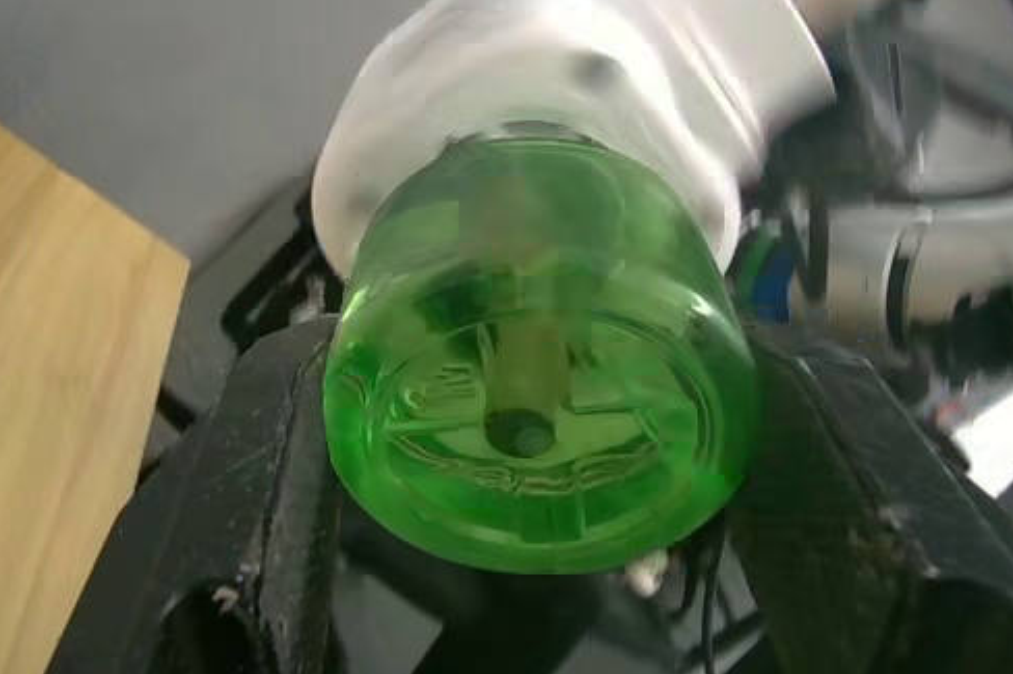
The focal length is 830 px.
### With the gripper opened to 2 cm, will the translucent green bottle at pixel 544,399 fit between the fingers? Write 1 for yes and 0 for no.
0

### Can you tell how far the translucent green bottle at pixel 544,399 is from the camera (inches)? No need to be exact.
Estimated at 3 in.

